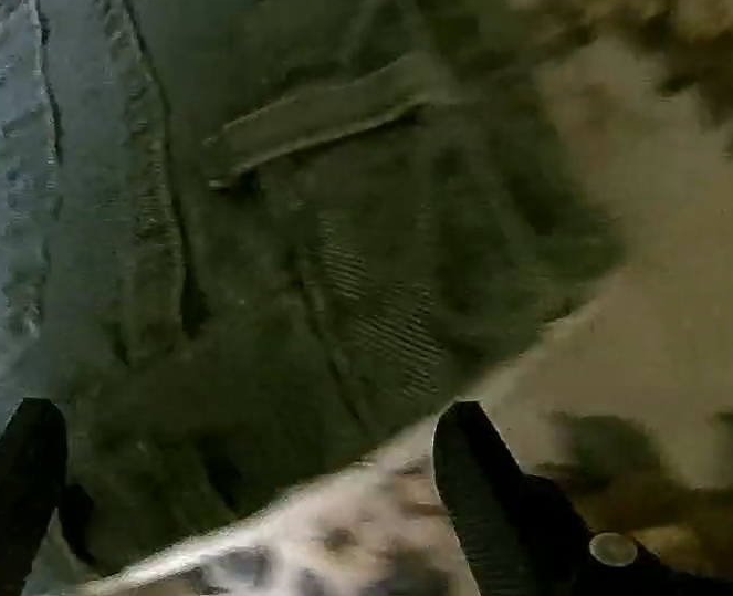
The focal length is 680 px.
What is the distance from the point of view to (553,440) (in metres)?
0.222

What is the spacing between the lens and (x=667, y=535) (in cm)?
20.2

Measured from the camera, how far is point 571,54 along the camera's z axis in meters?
0.224

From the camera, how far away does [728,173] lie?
0.200 meters

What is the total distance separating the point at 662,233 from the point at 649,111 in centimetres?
4.2

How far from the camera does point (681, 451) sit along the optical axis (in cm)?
20.2

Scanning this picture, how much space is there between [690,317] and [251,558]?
0.642 ft

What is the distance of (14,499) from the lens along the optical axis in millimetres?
86

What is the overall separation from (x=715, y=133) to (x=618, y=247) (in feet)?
0.170

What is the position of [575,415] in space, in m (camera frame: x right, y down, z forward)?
(0.071, 0.040, 0.219)

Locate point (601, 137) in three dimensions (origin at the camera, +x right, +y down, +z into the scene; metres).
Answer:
(0.082, -0.052, 0.219)

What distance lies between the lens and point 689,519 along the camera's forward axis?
199 mm

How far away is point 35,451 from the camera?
3.77 inches

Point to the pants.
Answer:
(208, 146)
